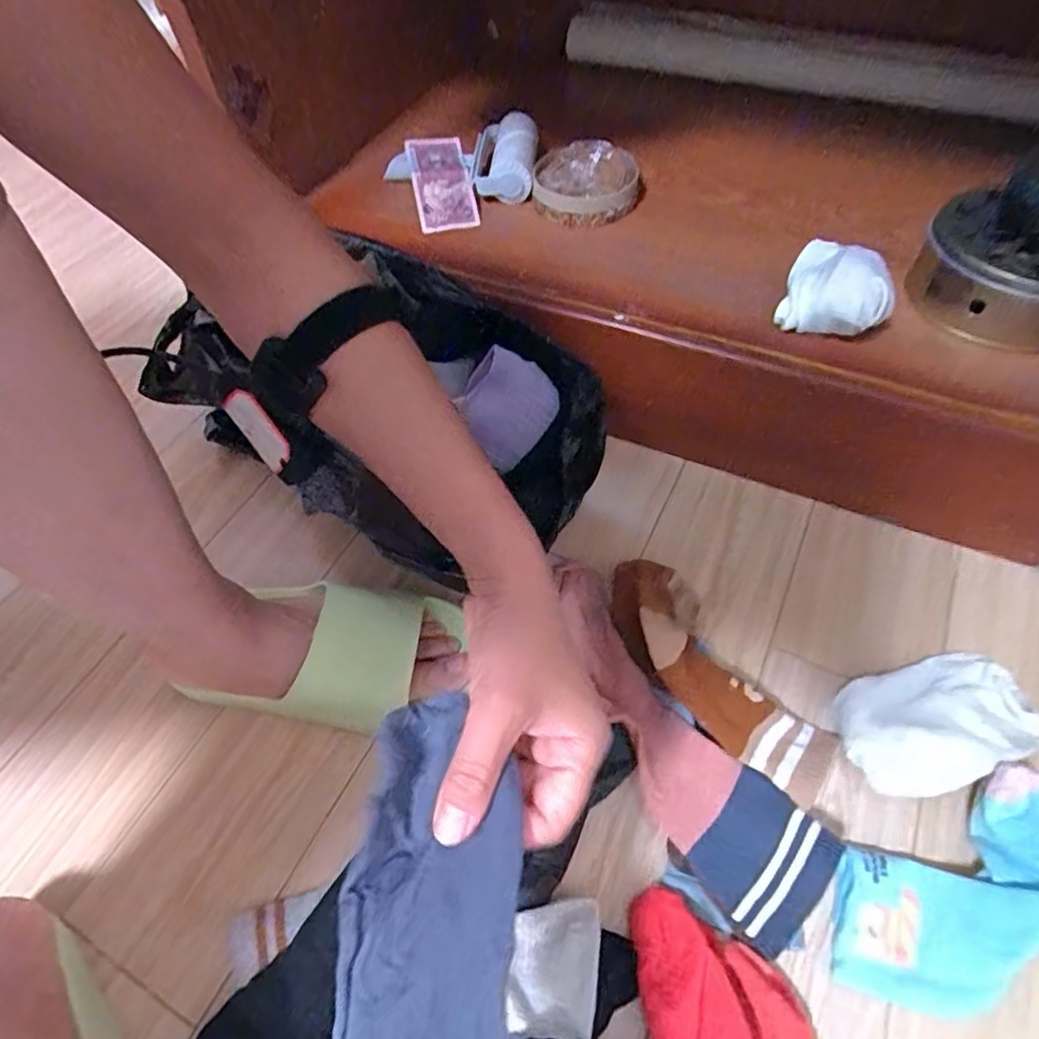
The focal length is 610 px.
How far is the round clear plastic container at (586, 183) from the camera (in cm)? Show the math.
Edges: (532, 183), (642, 183)
Actual size ≈ 11.0 cm
Apparent size = 642 - 532 = 110 px
Distance = focal length · actual size / apparent size = 610 · 11.0 / 110 = 61.0 cm
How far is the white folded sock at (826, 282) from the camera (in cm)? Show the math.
Edges: (775, 307), (894, 307)
Actual size ≈ 9.3 cm
Apparent size = 894 - 775 = 119 px
Distance = focal length · actual size / apparent size = 610 · 9.3 / 119 = 47.7 cm
